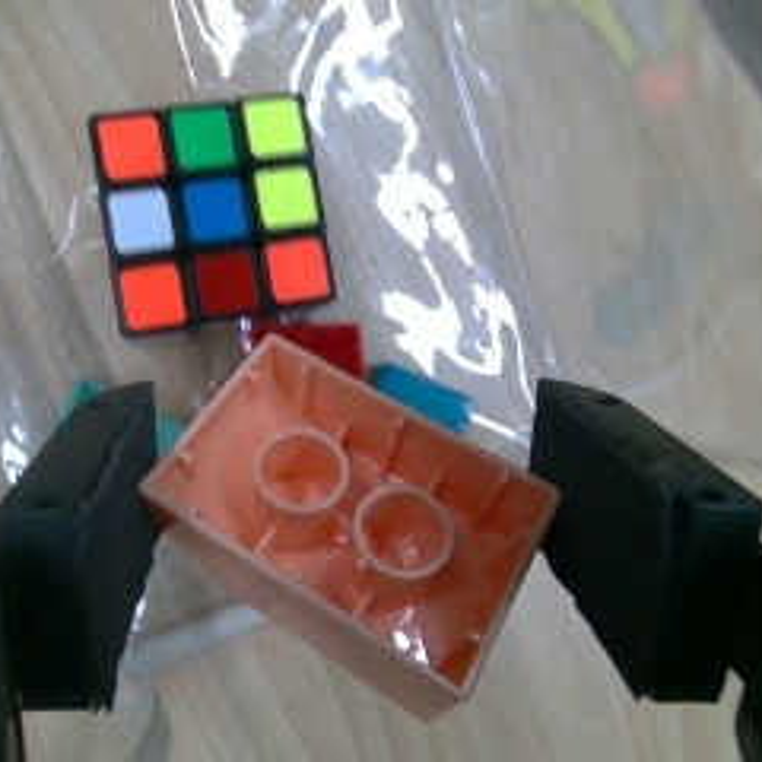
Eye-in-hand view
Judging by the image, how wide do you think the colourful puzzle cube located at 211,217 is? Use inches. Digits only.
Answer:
2.1
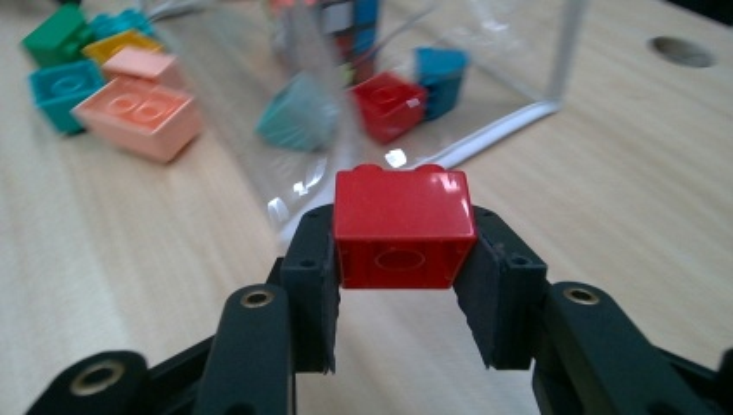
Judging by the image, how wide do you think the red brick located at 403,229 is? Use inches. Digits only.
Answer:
1.2
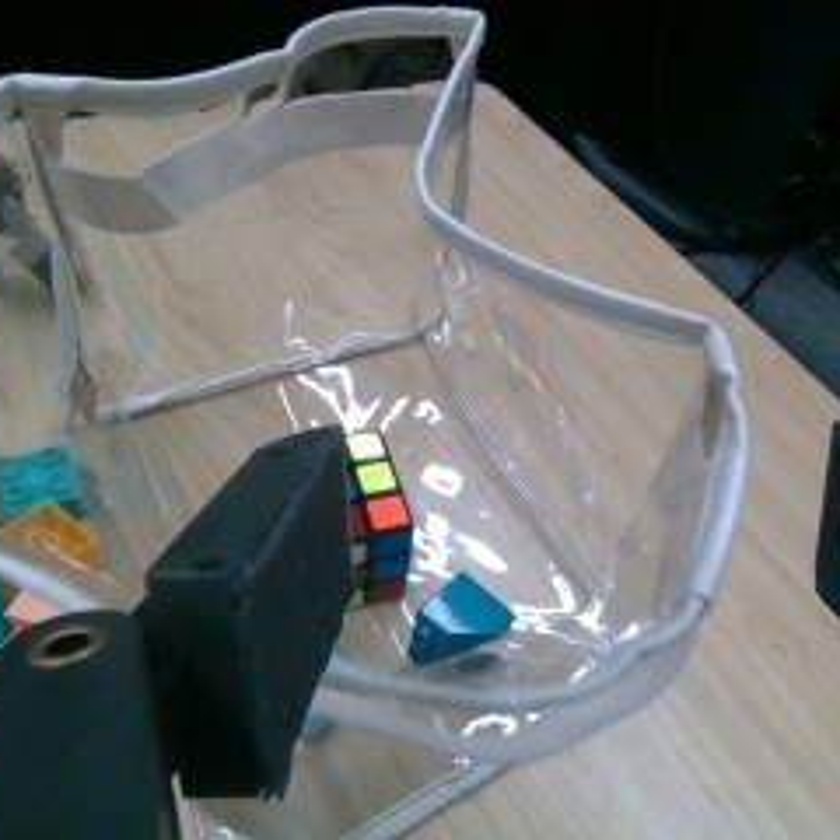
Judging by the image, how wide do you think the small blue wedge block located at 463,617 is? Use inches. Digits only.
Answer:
1.1
